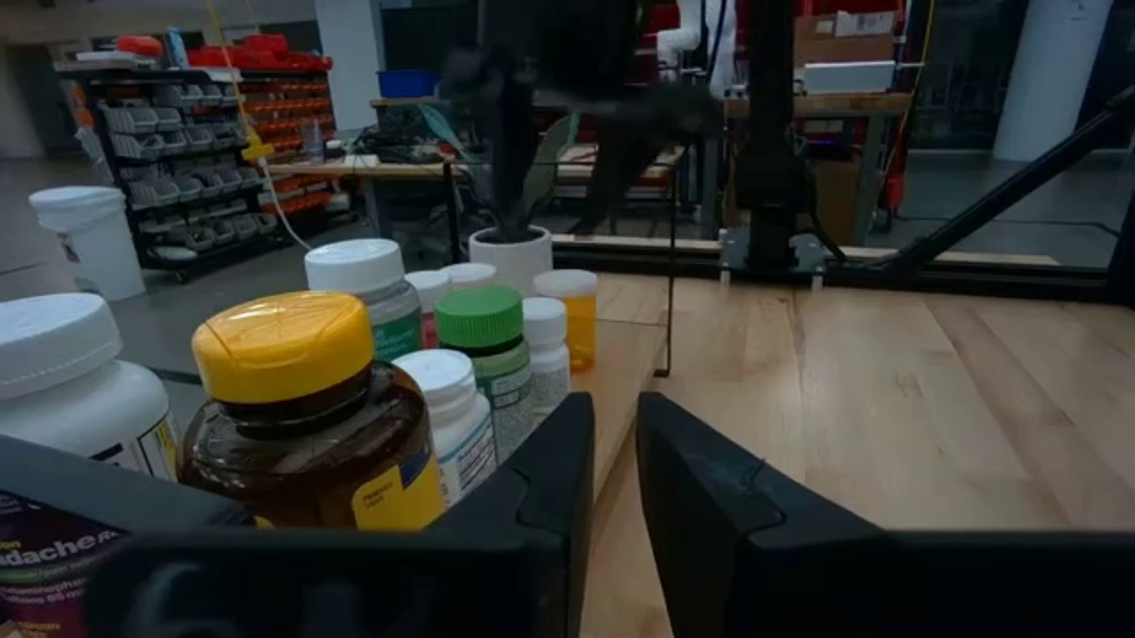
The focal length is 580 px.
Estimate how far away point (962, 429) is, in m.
0.417
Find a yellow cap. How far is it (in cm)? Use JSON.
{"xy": [286, 344], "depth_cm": 15.0}
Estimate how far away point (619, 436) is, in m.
0.343
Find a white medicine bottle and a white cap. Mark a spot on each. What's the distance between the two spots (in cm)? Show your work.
White medicine bottle: at (545, 311), depth ~ 31.6 cm
White cap: at (352, 266), depth ~ 30.0 cm
Offset in the image plane ~ 10.3 cm
Depth offset = 31.6 - 30.0 = 1.6 cm
Total distance = sqrt(offset in the image plane**2 + depth offset**2) = sqrt(10.3**2 + 1.6**2) = 10.4 cm
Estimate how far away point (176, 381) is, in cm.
244.5
